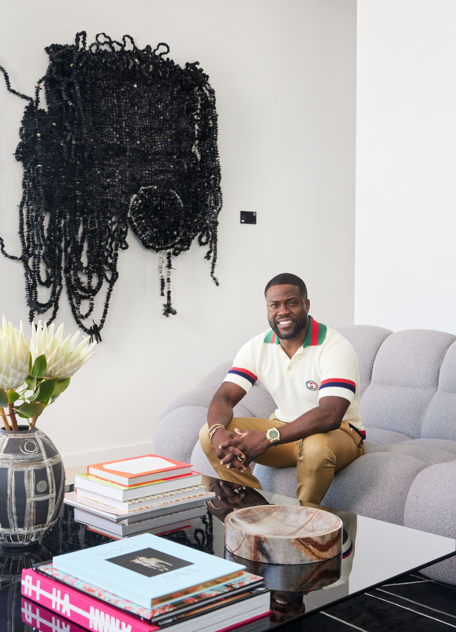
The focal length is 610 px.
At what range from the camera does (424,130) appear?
3.08 meters

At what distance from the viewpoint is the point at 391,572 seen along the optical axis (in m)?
1.07

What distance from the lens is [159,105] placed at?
3350mm

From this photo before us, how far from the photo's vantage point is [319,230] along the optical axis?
4.15 metres

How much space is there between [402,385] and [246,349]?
0.71m

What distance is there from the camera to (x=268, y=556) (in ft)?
3.46

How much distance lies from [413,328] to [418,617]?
4.95 ft

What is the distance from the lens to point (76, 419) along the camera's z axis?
3238mm

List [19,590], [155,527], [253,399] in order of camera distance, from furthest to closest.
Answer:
[253,399] → [155,527] → [19,590]

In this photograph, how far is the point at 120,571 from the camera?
2.89 feet

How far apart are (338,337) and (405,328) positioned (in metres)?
1.29

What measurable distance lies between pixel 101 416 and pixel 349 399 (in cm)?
183

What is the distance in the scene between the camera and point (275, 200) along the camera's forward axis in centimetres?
395

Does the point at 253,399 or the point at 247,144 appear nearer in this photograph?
the point at 253,399

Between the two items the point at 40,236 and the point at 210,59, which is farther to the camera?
the point at 210,59

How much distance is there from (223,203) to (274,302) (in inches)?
70.1

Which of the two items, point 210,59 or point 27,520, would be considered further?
point 210,59

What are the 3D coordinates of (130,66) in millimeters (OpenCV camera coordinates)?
(-527, -1352, 3273)

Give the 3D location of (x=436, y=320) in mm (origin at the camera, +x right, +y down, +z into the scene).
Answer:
(1051, 24, 3053)

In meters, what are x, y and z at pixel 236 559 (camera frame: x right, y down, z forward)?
(0.01, 0.43, 1.08)

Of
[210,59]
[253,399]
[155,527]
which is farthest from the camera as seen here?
[210,59]

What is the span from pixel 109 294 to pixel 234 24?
6.09 feet

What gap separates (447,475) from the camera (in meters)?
1.65
